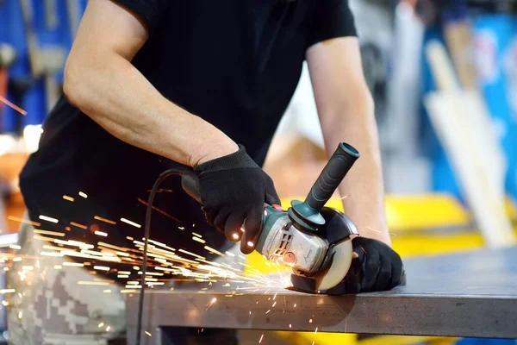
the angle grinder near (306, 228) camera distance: 1.43 meters
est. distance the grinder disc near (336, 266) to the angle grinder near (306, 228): 0.07 meters
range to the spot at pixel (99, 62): 1.50 meters
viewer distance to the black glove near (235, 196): 1.41 meters
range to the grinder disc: 1.45 meters
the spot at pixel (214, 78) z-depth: 1.70 meters
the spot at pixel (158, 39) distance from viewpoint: 1.66 meters
